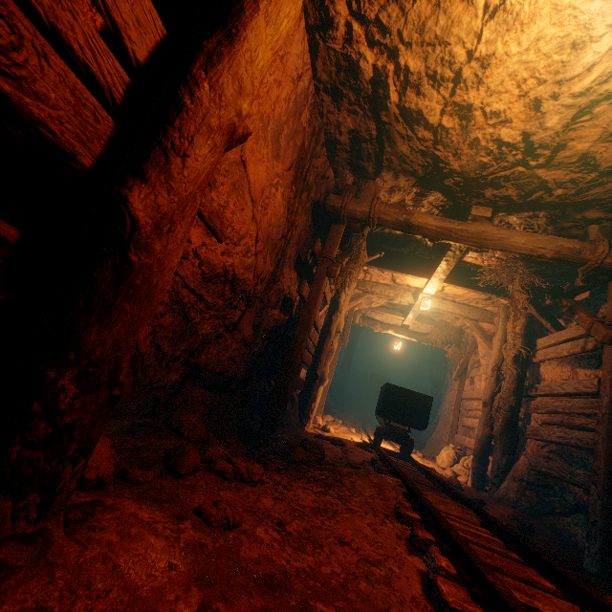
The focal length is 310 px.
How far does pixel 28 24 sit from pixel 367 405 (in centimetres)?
1624

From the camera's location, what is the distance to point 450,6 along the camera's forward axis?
2822 millimetres

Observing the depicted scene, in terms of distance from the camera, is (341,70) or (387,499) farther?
(341,70)

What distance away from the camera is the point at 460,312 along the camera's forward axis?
848 cm

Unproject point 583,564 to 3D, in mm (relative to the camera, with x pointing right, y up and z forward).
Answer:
(3222, -3000, 3549)

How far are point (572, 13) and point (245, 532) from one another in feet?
15.1

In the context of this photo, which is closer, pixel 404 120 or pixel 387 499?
pixel 387 499

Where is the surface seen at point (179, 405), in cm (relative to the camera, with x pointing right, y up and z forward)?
(-128, -101, 310)

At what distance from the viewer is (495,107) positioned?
11.2 ft

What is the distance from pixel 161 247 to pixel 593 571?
214 inches

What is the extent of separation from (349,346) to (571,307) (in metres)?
12.6

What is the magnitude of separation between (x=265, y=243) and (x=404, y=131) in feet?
8.12

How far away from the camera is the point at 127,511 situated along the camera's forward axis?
127 cm

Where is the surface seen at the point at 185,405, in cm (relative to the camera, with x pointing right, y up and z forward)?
(-123, -103, 315)

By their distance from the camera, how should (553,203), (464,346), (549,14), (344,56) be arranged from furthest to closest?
(464,346), (553,203), (344,56), (549,14)

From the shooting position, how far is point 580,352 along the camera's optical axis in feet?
16.6

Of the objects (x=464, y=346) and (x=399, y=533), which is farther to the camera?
(x=464, y=346)

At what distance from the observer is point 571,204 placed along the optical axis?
437 centimetres

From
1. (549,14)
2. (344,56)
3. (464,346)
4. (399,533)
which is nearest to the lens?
(399,533)

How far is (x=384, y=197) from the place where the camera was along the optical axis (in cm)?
569

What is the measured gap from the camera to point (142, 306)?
3.95 ft

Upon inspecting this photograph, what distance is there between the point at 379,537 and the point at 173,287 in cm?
247

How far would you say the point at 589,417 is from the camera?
4969mm
